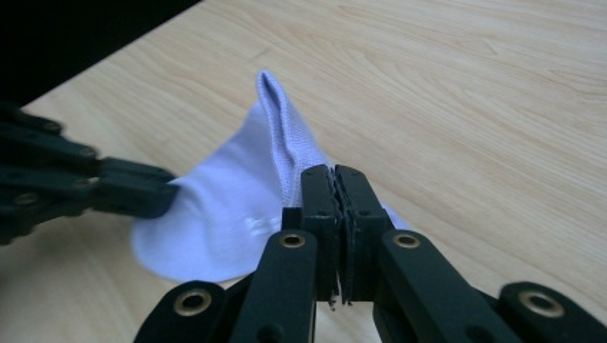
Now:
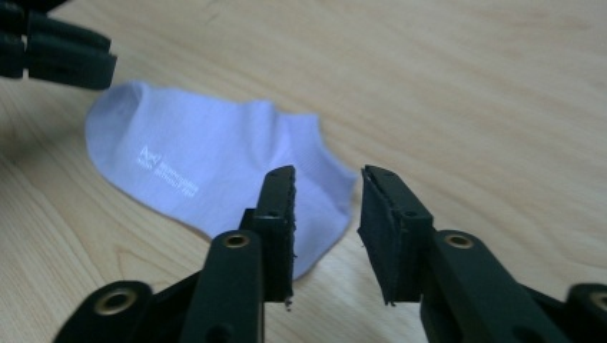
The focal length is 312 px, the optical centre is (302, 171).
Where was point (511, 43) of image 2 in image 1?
[578, 115]
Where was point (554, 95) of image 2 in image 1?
out of view
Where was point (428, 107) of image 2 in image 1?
[493, 184]
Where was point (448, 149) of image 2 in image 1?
[520, 234]
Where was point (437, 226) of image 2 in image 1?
hidden
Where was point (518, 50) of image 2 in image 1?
[588, 123]
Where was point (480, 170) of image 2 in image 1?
[559, 262]
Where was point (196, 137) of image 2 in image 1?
[249, 203]
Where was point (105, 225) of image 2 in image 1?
[155, 294]
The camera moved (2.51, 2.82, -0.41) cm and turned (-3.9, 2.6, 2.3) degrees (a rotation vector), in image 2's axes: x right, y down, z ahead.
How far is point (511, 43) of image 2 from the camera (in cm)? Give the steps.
Match in image 1: (578, 115)
Lens distortion: small
With the camera's turn undone = (578, 115) rotated by (3.9, -2.6, -2.3) degrees = (555, 85)
Shift in x = 555 − 511 = 44 px
Pixels from centre = 555 − 302 = 253 px
Depth = (focal length × move right − pixels from centre × move ahead) ÷ shift = (312 × 2.51 − 253 × (-0.41)) ÷ 44 = (783.12 − (-103.73)) ÷ 44 = 886.85 ÷ 44 = 20.2 cm
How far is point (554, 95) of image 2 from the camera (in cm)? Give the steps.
Match in image 1: out of view, so can't triangulate
Estimated depth ≈ 17.4 cm
